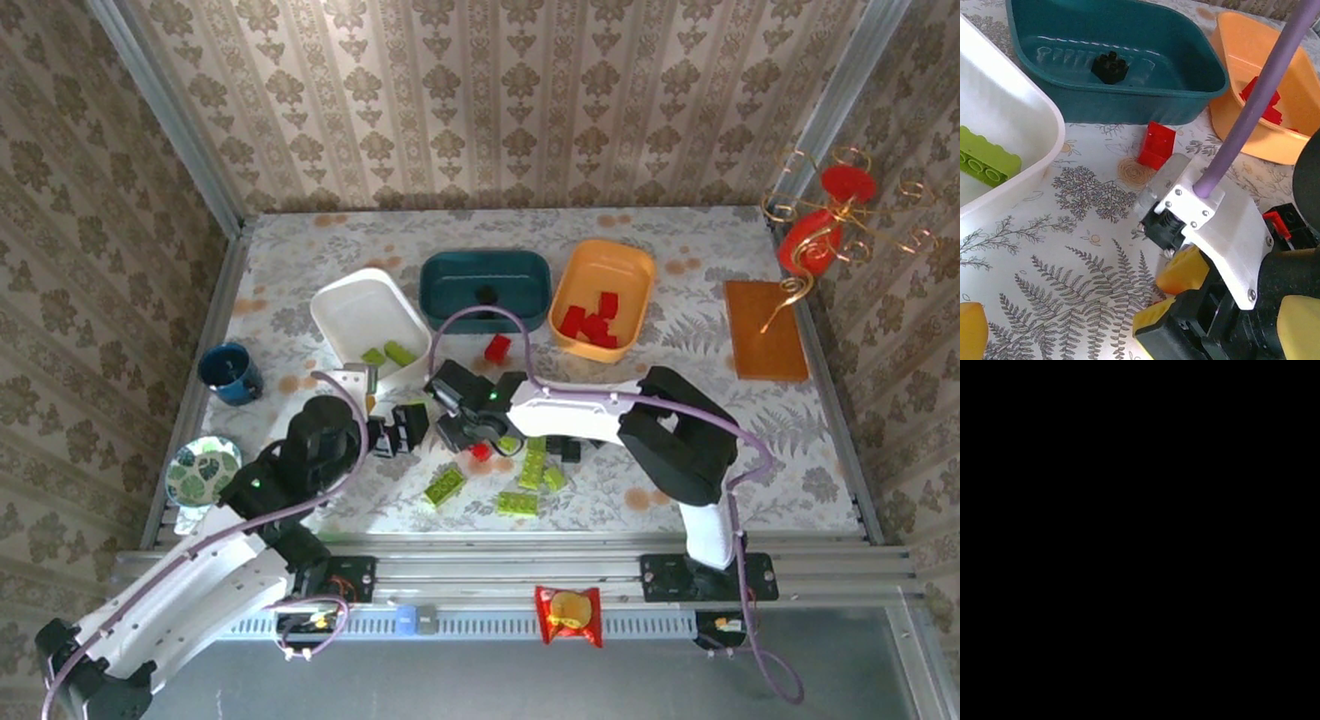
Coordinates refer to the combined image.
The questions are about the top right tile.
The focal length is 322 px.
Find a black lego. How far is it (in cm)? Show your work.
Position in the image: (1111, 67)
Opposite edges: (1098, 55), (1123, 80)
Size in pixels = sqrt((1123 - 1098)^2 + (80 - 55)^2) = 35 px
Physical size: about 4.1 cm
Distance = focal length * physical size / size in pixels = 322 * 4.1 / 35 = 37.7 cm
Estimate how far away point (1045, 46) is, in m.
0.39
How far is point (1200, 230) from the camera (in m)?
0.14
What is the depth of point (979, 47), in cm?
28.1
